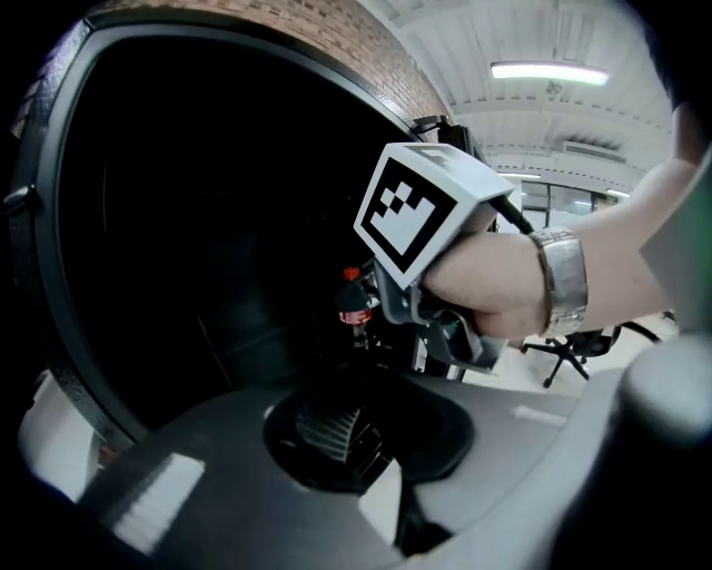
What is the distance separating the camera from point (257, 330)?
36.7 cm

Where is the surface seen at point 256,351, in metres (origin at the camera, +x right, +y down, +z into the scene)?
(-0.257, 0.167, 0.368)

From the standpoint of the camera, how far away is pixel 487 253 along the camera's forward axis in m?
0.094

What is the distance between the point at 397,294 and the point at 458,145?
8.74 inches

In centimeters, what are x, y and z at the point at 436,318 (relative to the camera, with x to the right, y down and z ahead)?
(6.4, 2.8, 13.0)

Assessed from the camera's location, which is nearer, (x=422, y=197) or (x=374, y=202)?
(x=422, y=197)

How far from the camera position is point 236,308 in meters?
0.323

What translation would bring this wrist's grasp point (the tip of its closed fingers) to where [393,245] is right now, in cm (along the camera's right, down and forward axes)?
(1.5, -8.0, 0.1)

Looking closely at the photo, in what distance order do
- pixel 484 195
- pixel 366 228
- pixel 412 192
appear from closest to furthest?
pixel 484 195 < pixel 412 192 < pixel 366 228

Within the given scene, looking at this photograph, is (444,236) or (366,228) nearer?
(444,236)

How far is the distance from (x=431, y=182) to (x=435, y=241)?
0.114ft

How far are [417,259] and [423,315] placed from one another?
4.9cm

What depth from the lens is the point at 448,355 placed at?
132 mm

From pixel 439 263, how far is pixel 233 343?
43.4 cm

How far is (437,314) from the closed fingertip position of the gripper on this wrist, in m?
0.065

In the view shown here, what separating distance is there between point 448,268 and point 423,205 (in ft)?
0.146

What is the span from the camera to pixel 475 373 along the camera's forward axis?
2.974ft

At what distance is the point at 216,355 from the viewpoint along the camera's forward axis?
0.960 feet

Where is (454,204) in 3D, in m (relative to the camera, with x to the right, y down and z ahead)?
(0.051, -0.043, 0.078)

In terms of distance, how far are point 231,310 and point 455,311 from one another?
0.406 m

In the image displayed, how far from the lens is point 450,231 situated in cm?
8.4

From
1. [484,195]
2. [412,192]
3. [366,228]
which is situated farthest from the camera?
[366,228]

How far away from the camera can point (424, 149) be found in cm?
9.4

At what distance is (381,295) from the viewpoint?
0.431 ft
